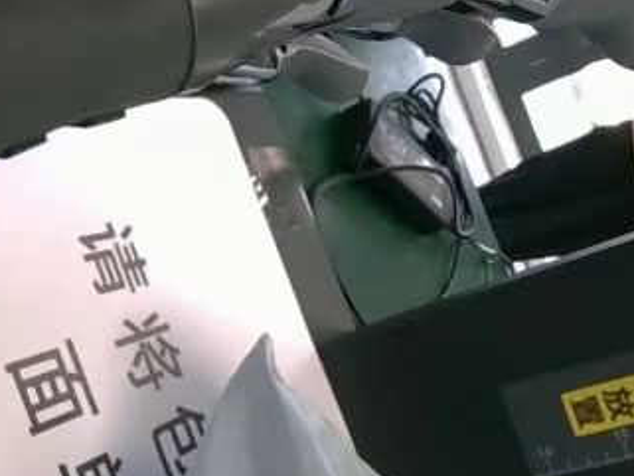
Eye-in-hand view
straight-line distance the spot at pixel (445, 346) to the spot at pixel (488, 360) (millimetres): 23
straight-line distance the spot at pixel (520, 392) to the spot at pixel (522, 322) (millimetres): 33
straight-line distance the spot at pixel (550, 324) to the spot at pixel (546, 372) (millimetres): 22
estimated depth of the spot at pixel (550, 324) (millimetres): 373
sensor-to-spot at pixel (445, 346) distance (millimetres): 403
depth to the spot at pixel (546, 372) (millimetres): 377
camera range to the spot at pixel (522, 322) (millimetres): 381
